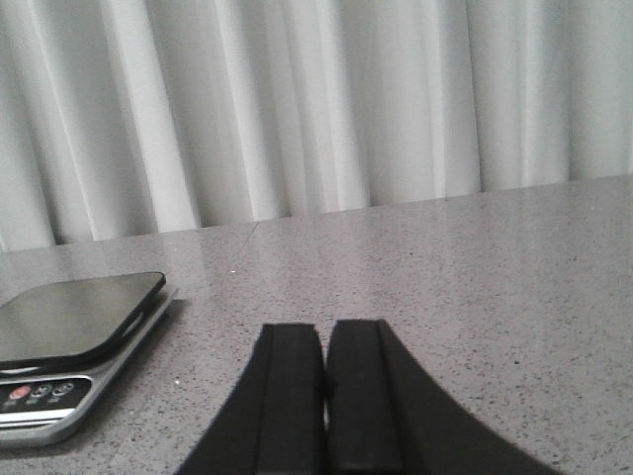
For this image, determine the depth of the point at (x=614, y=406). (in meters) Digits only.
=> 0.259
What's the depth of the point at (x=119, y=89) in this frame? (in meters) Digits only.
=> 0.718
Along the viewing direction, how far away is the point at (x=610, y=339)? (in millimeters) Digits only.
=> 317
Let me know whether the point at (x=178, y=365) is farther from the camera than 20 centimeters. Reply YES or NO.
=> YES
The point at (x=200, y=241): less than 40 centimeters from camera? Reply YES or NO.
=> NO
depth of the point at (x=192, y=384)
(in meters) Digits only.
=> 0.333
